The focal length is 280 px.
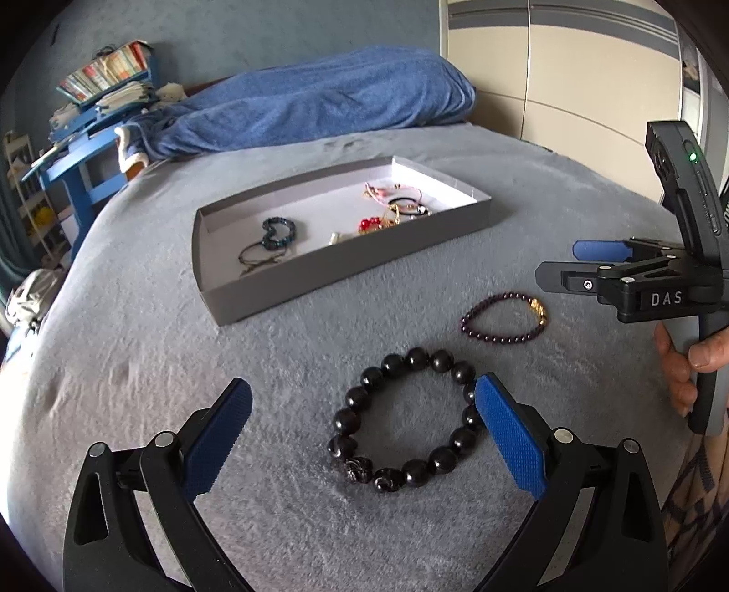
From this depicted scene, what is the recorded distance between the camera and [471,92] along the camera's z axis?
855mm

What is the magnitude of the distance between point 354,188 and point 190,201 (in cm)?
30.6

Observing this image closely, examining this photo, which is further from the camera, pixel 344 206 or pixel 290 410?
pixel 344 206

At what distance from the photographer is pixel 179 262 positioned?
268 mm

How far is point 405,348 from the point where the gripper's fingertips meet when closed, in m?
0.054

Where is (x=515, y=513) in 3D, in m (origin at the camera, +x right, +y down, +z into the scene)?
(0.073, 0.103, 0.091)

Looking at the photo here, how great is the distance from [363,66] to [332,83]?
18.3cm

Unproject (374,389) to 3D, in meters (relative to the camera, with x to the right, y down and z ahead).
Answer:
(0.005, 0.050, 0.153)

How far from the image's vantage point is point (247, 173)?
504mm

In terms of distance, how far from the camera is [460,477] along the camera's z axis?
0.368 feet

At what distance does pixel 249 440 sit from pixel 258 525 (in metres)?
0.049

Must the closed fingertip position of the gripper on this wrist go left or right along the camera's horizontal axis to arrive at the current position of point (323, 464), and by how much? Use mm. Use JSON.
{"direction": "left", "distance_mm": 20}

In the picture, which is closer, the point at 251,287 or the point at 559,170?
the point at 251,287

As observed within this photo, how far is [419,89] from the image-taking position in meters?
0.817

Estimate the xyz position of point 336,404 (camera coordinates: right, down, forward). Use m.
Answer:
(-0.015, 0.058, 0.150)

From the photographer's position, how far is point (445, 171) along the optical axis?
454mm

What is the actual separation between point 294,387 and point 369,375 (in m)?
0.046

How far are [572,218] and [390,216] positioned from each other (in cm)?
28.4

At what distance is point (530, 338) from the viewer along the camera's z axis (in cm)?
17.2

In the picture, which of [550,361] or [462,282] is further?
[462,282]

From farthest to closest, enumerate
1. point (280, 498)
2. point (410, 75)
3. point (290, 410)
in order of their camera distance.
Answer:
point (410, 75) → point (290, 410) → point (280, 498)

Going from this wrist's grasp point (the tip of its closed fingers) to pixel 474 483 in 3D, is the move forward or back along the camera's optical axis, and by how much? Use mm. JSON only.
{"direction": "back", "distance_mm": 22}

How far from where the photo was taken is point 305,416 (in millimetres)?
144

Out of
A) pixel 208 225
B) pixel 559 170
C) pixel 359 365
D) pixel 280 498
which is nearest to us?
pixel 280 498

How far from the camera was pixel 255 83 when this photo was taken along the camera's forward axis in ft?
2.768

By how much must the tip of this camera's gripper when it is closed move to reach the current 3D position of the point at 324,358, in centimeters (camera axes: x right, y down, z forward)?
(-2.5, 0.2, 4.3)

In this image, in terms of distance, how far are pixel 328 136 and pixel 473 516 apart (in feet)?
3.387
